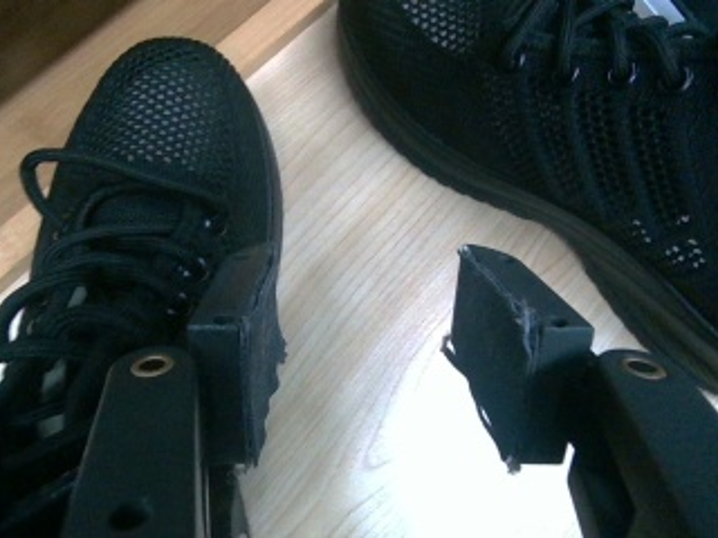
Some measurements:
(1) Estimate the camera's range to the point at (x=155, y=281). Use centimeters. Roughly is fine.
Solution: Depth: 13 centimeters.
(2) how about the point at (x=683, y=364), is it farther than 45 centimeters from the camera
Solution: no
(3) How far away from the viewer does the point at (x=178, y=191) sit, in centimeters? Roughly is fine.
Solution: It's roughly 15 centimeters from the lens.
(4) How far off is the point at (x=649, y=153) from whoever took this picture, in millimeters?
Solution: It's about 171 millimeters away.
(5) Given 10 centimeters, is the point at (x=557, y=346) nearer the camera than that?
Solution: yes
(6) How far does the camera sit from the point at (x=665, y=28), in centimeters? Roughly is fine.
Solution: Its depth is about 17 centimeters.
